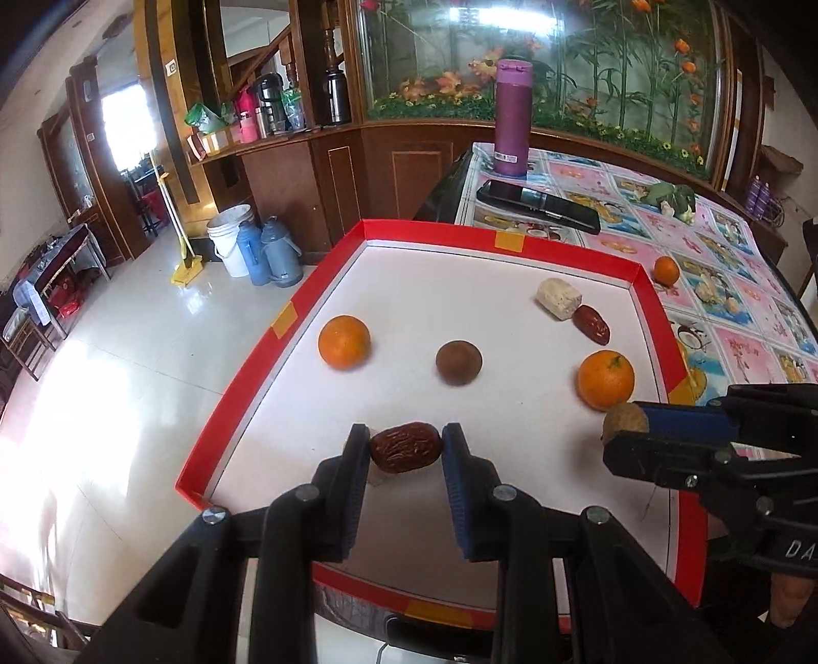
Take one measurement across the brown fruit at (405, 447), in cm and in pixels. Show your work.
Real span ≈ 1.8 cm
Edges: (399, 425), (411, 469)
Apparent span = sqrt((411 - 399)^2 + (469 - 425)^2) = 46 px
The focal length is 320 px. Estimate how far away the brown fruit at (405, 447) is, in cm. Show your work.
Depth = focal length * real span / apparent span = 320 * 1.8 / 46 = 12.5 cm
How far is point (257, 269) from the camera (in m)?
1.528
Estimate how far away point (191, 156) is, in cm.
124.4
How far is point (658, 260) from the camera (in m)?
0.252
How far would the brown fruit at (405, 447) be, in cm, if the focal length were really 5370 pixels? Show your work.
Depth = focal length * real span / apparent span = 5370 * 1.8 / 46 = 210.1 cm
